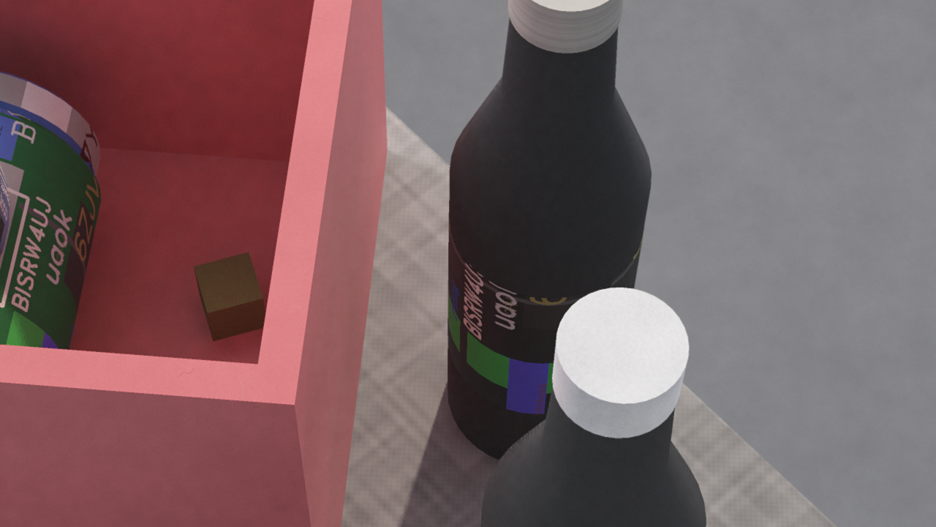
Order pixel (x=673, y=345) and the bottle at (x=538, y=212) by distance to the camera: which is closest?
Pixel (x=673, y=345), it seems.
What is the depth separation between the block at (x=230, y=296) and pixel (x=390, y=88), the farther of the two?
1.132m, approximately.
pixel (x=120, y=480) or pixel (x=855, y=279) nearer to camera
Pixel (x=120, y=480) is in front.
how far away is pixel (x=774, y=27) from the camera in this shot
About 1.860m from the camera.
What distance separates pixel (x=113, y=167) from the camera?
About 0.737m.
